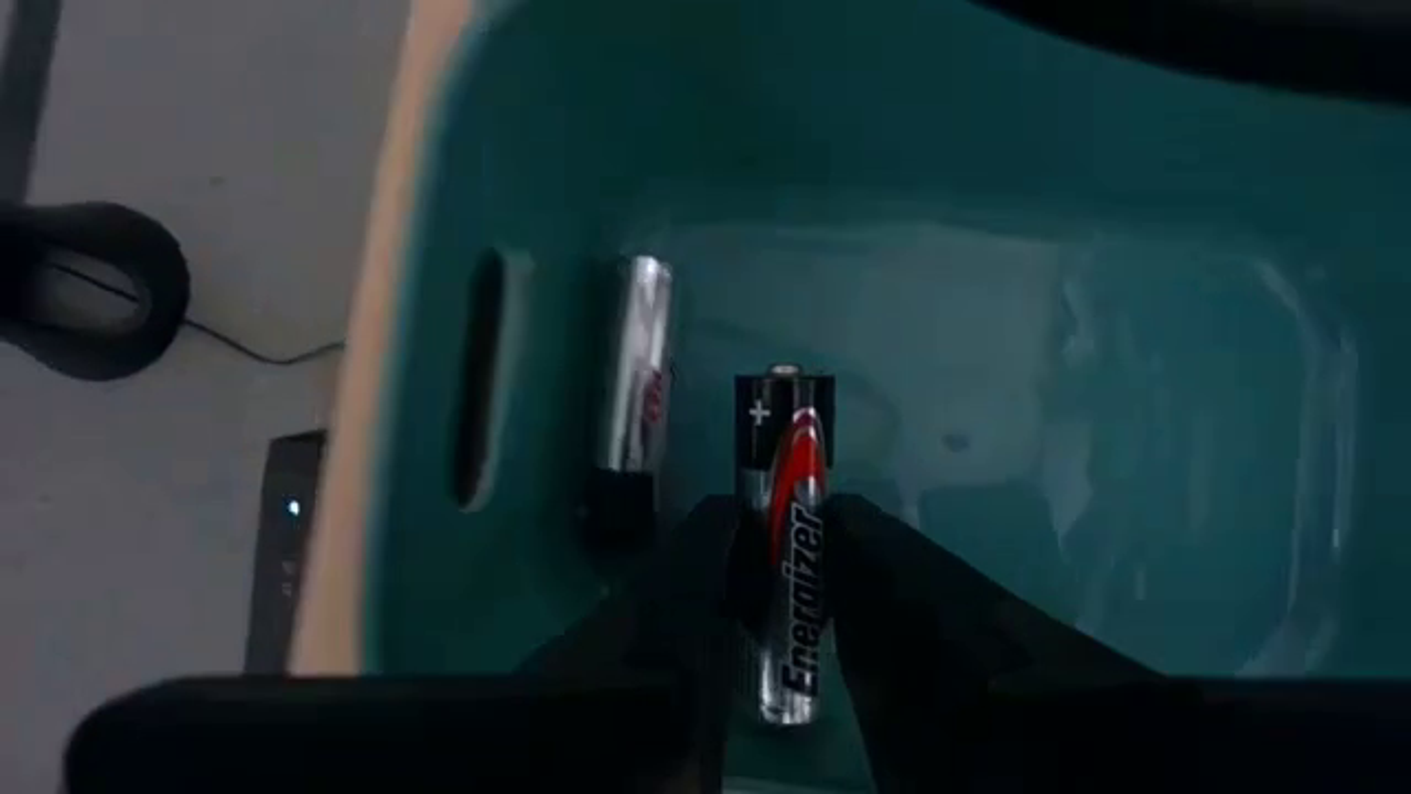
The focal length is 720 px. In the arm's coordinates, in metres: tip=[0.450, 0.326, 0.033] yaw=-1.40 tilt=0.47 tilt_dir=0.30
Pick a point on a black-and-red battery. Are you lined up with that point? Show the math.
Black-and-red battery: pixel (792, 552)
Going straight down, the gripper lands at: (776, 528)
Error right in the picture: about 0.003 m
Error up in the picture: about -0.002 m
Picture right, in the arm's axes = (cos(yaw), sin(yaw)) = (cos(-1.40), sin(-1.40)) = (0.170, -0.985)
Picture up, in the arm's axes = (-sin(yaw), cos(yaw)) = (0.985, 0.170)
Move = error right * picture right + error up * picture up = 0.003 * (0.170, -0.985) + (-0.002) * (0.985, 0.170) = (-0.001, -0.003) m
Goal = tip + move = (0.450, 0.326) + (-0.001, -0.003) = (0.449, 0.323) m
Length of the move = sqrt((-0.001)^2 + (-0.003)^2) = 0.003 m
Lined up (within 0.02 m)? 0.003 < 0.02, so yes
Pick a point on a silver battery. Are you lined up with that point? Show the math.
Silver battery: pixel (636, 398)
Going straight down, the gripper lands at: (776, 528)
Error right in the picture: about -0.020 m
Error up in the picture: about 0.019 m
Picture right, in the arm's axes = (cos(yaw), sin(yaw)) = (cos(-1.40), sin(-1.40)) = (0.170, -0.985)
Picture up, in the arm's axes = (-sin(yaw), cos(yaw)) = (0.985, 0.170)
Move = error right * picture right + error up * picture up = -0.020 * (0.170, -0.985) + 0.019 * (0.985, 0.170) = (0.015, 0.023) m
Goal = tip + move = (0.450, 0.326) + (0.015, 0.023) = (0.465, 0.349) m
Length of the move = sqrt(0.015^2 + 0.023^2) = 0.027 m
Lined up (within 0.02 m)? 0.027 >= 0.02, so no
